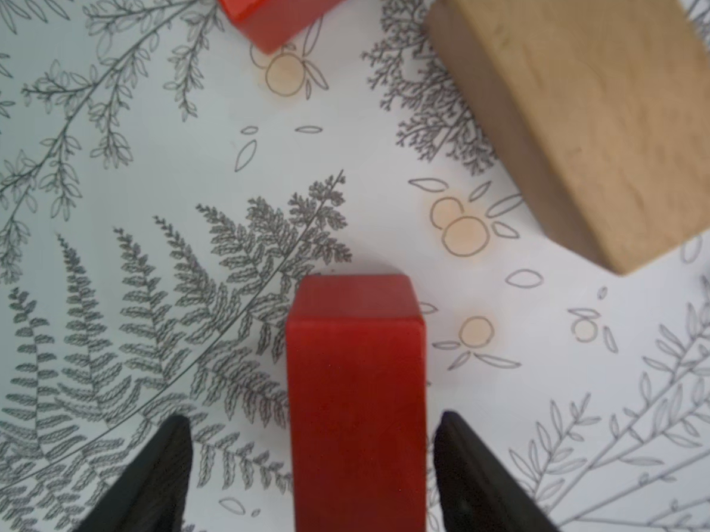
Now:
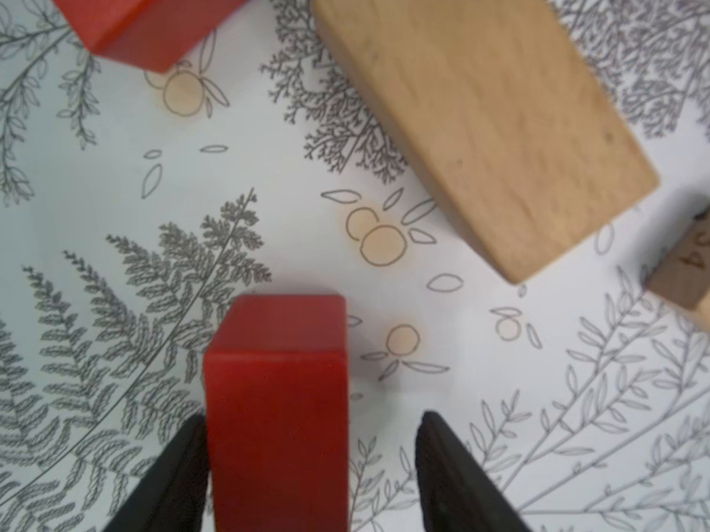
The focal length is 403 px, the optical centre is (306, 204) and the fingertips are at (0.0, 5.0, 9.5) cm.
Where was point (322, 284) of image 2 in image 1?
[401, 269]
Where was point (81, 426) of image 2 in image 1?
[151, 387]
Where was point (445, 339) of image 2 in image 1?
[519, 335]
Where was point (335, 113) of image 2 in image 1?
[431, 103]
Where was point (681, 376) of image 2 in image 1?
out of view
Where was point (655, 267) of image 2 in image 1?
out of view
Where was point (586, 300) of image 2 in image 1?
[668, 308]
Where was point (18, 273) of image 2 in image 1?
[108, 233]
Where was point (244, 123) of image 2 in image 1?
[340, 106]
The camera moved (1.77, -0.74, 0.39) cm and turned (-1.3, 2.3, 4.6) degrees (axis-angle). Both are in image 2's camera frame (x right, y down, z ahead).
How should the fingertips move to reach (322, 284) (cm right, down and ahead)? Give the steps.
Match in image 1: (401, 269)
Lens distortion: small
With the camera's turn undone = (401, 269) rotated by (1.3, -2.3, -4.6) degrees = (388, 252)
Disparity in x = 388 - 322 = 66 px
Pixels from centre = 388 - 306 = 82 px
Depth = (focal length × move right - pixels from centre × move ahead) / disparity = (403 × 1.77 - 82 × 0.39) / 66 = (713.31 - 31.98) / 66 = 681.33 / 66 = 10.3 cm
Right of the camera = (x - centre x) × depth / focal length = (322 - 306) × 10.3 / 403 = 0.4 cm
Down from the camera = (y - centre y) × depth / focal length = (284 - 204) × 10.3 / 403 = 2.0 cm
From the fingertips = (right, down, depth) - fingertips = (0.4, 2.0, 10.3) - (0.0, 5.0, 9.5) = (0.4, -3.0, 0.8) cm
Between the fingers? no
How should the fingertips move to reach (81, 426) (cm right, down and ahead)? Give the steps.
Match in image 1: (151, 387)
Lens distortion: small
With the camera's turn undone = (151, 387) rotated by (1.3, -2.3, -4.6) degrees = (149, 391)
Disparity in x = 149 - 81 = 68 px
Pixels from centre = 149 - 306 = -157 px
Depth = (focal length × move right - pixels from centre × move ahead) / disparity = (403 × 1.77 - (-157) × 0.39) / 68 = (713.31 - (-61.23)) / 68 = 774.54 / 68 = 11.4 cm
Right of the camera ≈ -6.4 cm
Down from the camera ≈ 5.9 cm
From the fingertips = (right, down, depth) - fingertips = (-6.4, 5.9, 11.4) - (0.0, 5.0, 9.5) = (-6.4, 0.9, 1.9) cm
Between the fingers? no
